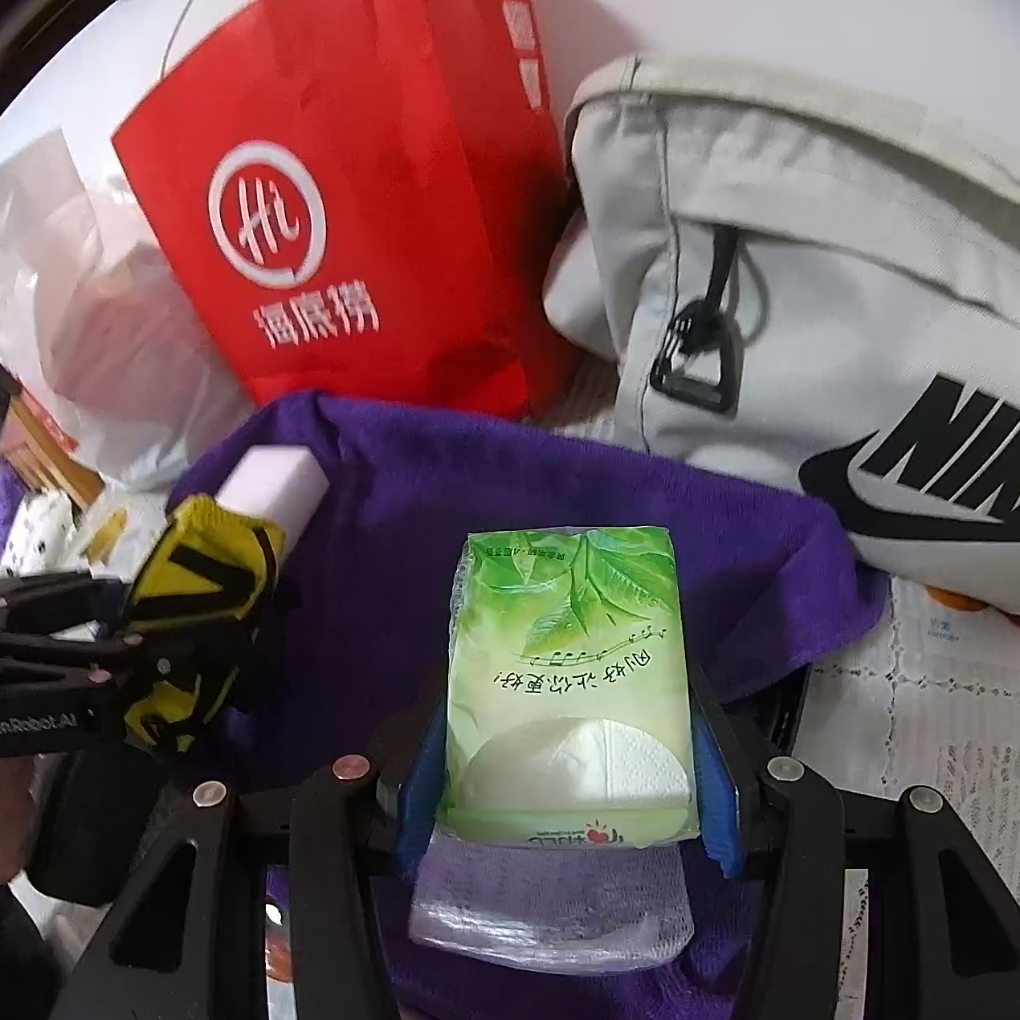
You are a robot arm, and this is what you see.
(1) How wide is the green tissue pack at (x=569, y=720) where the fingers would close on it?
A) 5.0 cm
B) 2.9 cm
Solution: A) 5.0 cm
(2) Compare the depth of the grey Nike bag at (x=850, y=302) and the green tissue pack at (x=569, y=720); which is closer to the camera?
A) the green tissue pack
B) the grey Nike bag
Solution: A) the green tissue pack
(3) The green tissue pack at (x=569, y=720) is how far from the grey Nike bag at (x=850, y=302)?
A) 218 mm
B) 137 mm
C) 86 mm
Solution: B) 137 mm
